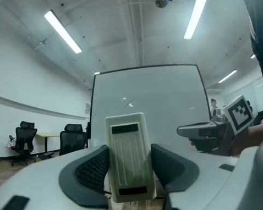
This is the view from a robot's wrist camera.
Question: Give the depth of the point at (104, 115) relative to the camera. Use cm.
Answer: 84.0 centimeters.

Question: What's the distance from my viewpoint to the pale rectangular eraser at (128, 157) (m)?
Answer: 0.085 meters.

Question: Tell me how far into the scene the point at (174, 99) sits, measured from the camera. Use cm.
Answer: 76.0 centimeters.

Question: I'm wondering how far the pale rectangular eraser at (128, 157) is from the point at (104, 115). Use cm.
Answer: 80.5 centimeters.

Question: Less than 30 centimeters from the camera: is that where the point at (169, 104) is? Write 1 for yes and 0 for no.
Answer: 0

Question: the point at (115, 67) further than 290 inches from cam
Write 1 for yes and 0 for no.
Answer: 0

